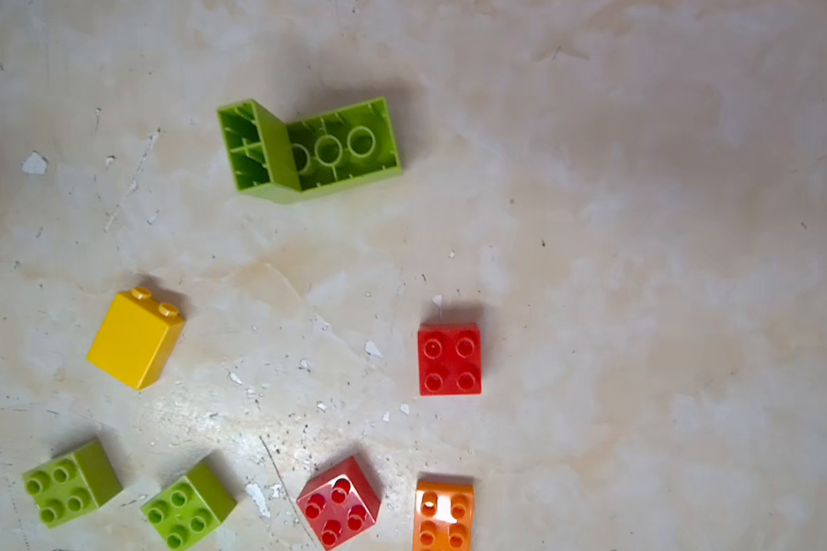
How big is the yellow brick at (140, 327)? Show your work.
Actual size ≈ 4.3 cm
Edges: (115, 377), (155, 301)
Size in the image = sqrt((155 - 115)^2 + (377 - 301)^2) = 86 px
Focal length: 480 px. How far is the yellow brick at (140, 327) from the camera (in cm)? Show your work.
Depth = focal length * actual size / size in the image = 480 * 4.3 / 86 = 24.0 cm
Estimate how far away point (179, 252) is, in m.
0.255
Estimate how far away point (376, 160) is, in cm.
23.7
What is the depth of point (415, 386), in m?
0.262
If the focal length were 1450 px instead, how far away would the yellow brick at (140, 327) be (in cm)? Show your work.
Depth = focal length * actual size / size in the image = 1450 * 4.3 / 86 = 72.5 cm
